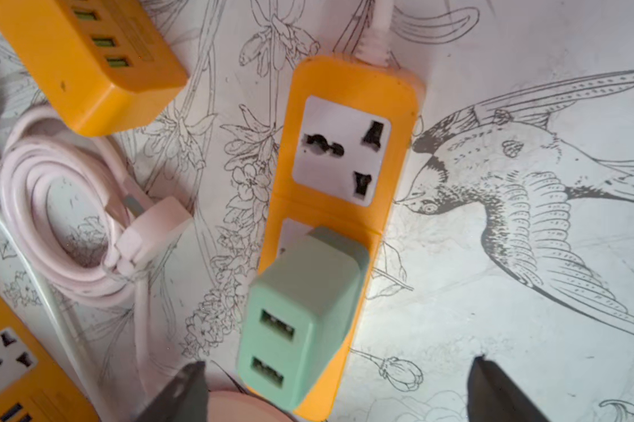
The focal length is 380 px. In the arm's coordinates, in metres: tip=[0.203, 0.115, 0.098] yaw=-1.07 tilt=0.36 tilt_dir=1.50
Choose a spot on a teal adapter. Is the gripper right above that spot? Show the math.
Teal adapter: at (303, 296)
Where the gripper would land: (399, 228)
Offset right in the image ≈ -0.018 m
Offset up in the image ≈ 0.007 m (measured in the arm's xy plane; from this camera angle, the point appears below the landing spot)
Image right, in the arm's axes = (cos(yaw), sin(yaw)) = (cos(-1.07), sin(-1.07)) = (0.480, -0.877)
Image up, in the arm's axes = (-sin(yaw), cos(yaw)) = (0.877, 0.480)
Move = offset right * image right + offset up * image up = -0.018 * (0.480, -0.877) + 0.007 * (0.877, 0.480) = (-0.003, 0.019) m
Goal = tip + move = (0.203, 0.115) + (-0.003, 0.019) = (0.200, 0.134) m
Distance to move = sqrt((-0.003)^2 + 0.019^2) = 0.019 m
Lined up (within 0.02 m)? 0.019 < 0.02, so yes
